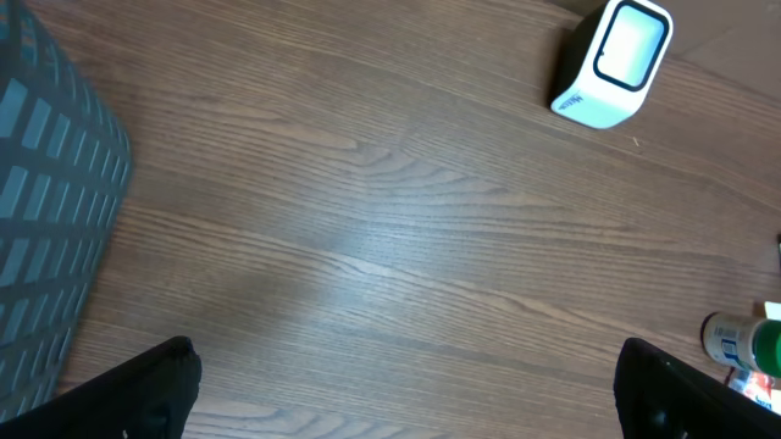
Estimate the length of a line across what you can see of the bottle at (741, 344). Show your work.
Actual span: about 6.6 cm
Edges: (738, 369), (745, 316)
Span in the image = sqrt((745 - 738)^2 + (369 - 316)^2) = 53 px
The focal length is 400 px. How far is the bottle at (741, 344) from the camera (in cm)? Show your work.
Distance = focal length * actual span / span in the image = 400 * 6.6 / 53 = 49.8 cm
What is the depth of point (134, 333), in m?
0.363
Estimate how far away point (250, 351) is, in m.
0.386
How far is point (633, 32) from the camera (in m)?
0.428
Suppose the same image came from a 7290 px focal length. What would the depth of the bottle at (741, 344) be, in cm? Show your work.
Distance = focal length * actual span / span in the image = 7290 * 6.6 / 53 = 907.8 cm
